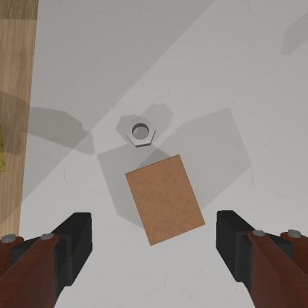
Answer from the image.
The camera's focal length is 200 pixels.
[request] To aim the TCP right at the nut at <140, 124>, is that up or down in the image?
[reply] up
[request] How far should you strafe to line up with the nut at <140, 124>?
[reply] 1.7 centimetres left
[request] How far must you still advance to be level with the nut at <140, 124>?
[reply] about 13.8 centimetres
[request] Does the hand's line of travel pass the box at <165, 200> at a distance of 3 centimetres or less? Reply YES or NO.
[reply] YES
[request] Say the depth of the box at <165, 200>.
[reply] about 20.2 centimetres
